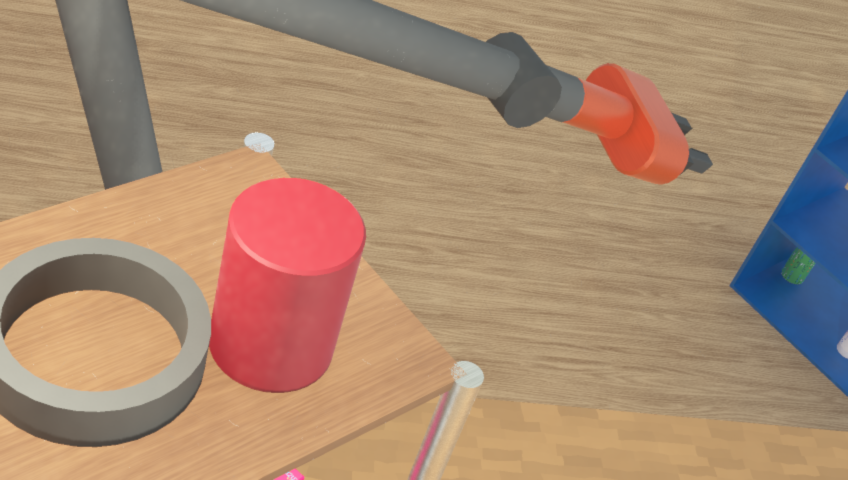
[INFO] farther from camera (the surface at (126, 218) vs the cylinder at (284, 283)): The surface at (126, 218).
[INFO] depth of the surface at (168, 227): 580 mm.
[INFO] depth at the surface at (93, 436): 478 mm.
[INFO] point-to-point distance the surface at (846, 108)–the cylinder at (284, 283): 2002 mm.
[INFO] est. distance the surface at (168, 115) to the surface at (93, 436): 2140 mm.
